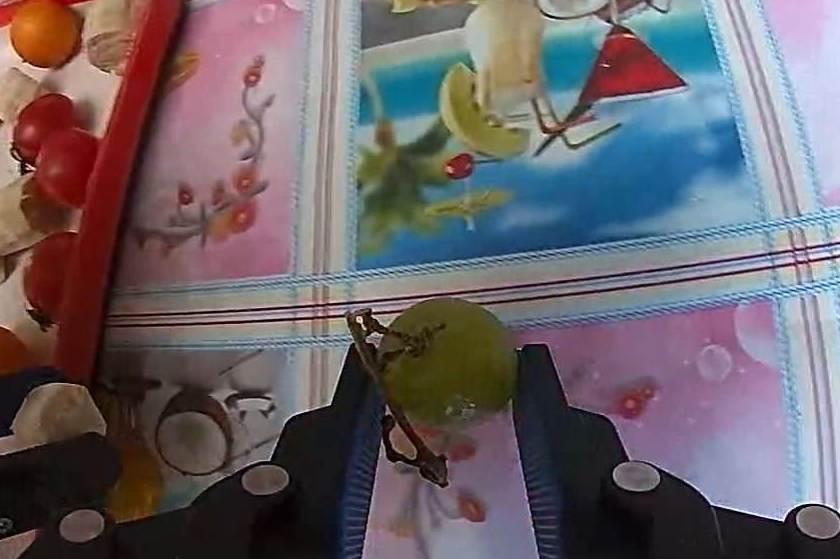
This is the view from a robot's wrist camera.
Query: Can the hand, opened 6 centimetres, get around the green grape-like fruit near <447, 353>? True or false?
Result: true
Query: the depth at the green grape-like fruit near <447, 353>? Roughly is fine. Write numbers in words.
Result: ten centimetres
